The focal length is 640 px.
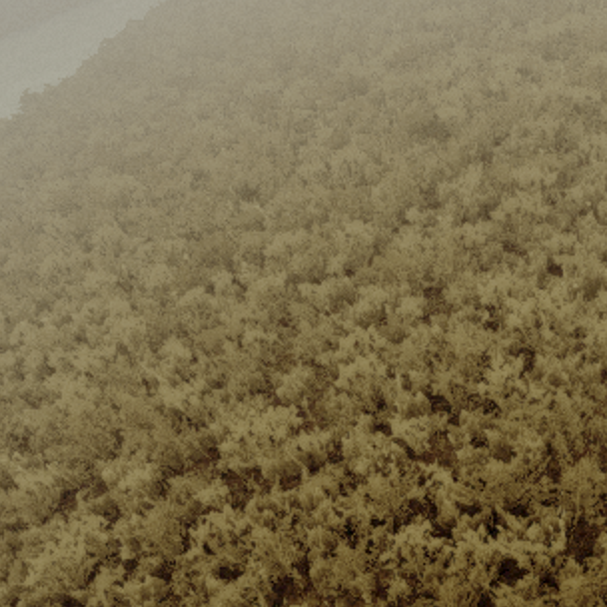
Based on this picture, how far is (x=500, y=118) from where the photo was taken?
10.7 meters

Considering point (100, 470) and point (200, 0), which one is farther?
point (200, 0)

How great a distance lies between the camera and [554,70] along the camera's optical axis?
11.5 m

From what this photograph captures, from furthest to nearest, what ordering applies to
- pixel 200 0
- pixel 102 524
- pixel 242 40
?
1. pixel 200 0
2. pixel 242 40
3. pixel 102 524

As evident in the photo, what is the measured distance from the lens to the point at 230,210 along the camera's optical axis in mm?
11607

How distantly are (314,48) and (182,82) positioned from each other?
3809mm

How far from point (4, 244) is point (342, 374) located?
10.1m

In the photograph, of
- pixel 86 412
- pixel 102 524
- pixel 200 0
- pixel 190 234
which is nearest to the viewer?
pixel 102 524

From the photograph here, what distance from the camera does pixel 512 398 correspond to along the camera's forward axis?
19.1ft

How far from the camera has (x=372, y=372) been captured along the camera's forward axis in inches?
264

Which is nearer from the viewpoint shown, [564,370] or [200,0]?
[564,370]

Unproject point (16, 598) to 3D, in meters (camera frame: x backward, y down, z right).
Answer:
(-6.50, 2.99, -2.87)

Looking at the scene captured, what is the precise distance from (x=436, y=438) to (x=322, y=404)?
1.48 m

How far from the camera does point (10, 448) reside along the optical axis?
8281 mm

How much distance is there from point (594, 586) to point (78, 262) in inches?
362

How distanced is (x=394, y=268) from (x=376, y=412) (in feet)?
6.90

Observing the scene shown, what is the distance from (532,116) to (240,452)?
6.83 meters

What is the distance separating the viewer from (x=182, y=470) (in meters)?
7.15

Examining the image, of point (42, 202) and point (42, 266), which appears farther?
point (42, 202)

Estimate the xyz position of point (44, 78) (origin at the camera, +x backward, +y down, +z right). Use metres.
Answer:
(-30.95, -10.16, -11.69)

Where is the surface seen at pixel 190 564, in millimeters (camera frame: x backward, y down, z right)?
(-5986, 2477, -1049)

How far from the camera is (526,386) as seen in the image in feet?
18.8
